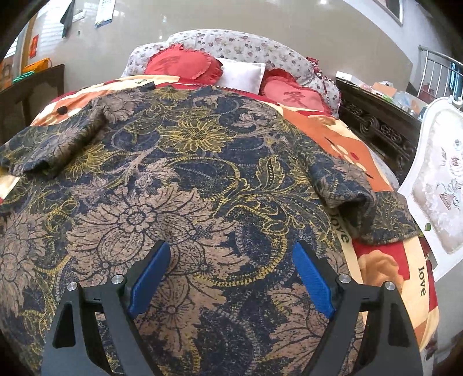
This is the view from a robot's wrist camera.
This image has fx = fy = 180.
Give the depth of pixel 217,329 relative to the camera. No need to be exact. 84 mm
Determine whether the floral shirt located at 185,185 or pixel 223,270 is closer to the camera. pixel 223,270
Tell which is farther away: pixel 213,87 or pixel 194,224. pixel 213,87
Need depth of pixel 340,232 from the camera. No need to be exact. 190 mm
The floral shirt located at 185,185 and pixel 235,56: distance? No need to be exact. 929 mm
Quick check: how far is pixel 217,329 from pixel 340,232? No need to be exact. 183 mm
Please report the distance between the lens and pixel 380,175. No need to be exact. 354 mm
camera to pixel 235,56 distance pls
No need to be exact. 742 mm
